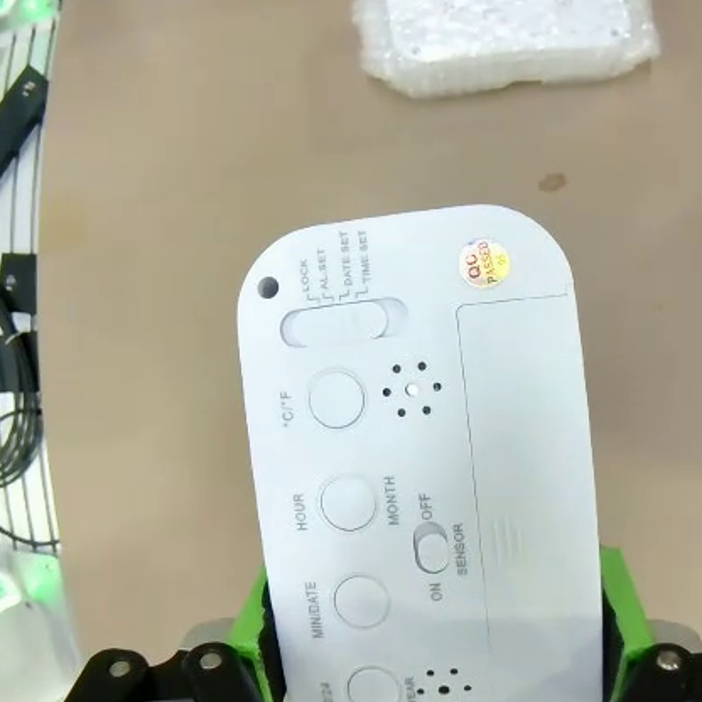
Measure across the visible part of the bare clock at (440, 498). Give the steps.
Actual size: about 6.4 cm
Opposite edges: (258, 519), (595, 482)
Apparent size = sqrt((595 - 258)^2 + (519 - 482)^2) = 339 px
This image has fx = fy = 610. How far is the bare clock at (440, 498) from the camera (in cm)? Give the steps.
Distance from the camera = focal length * actual size / apparent size = 610 * 6.4 / 339 = 11.5 cm
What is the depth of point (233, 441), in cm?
37.7
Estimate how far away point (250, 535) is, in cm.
38.1
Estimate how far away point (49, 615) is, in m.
0.552
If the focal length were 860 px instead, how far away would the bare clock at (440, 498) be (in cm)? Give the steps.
Distance from the camera = focal length * actual size / apparent size = 860 * 6.4 / 339 = 16.2 cm
